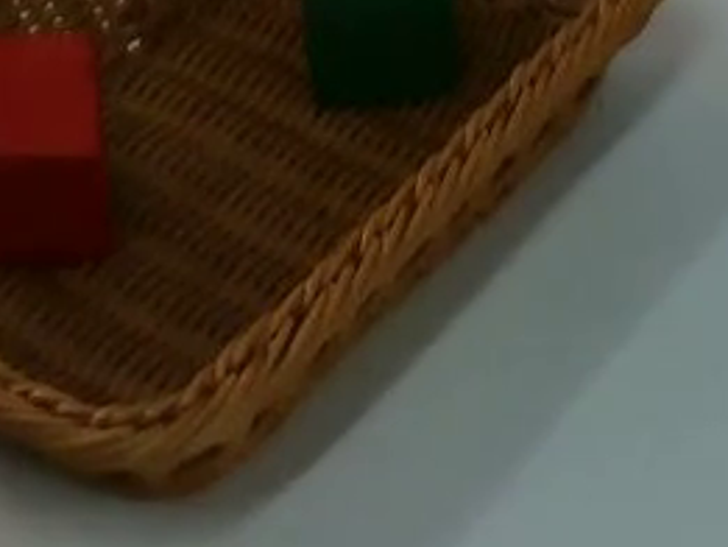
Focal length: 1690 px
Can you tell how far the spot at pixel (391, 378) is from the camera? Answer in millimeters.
roughly 513 mm
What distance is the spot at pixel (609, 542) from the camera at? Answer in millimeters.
roughly 465 mm
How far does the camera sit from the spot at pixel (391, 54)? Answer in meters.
roughly 0.570 m
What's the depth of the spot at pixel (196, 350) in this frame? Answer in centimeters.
roughly 51.3 cm
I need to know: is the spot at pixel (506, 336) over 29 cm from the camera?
yes
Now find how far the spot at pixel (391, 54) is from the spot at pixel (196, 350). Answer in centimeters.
roughly 12.6 cm
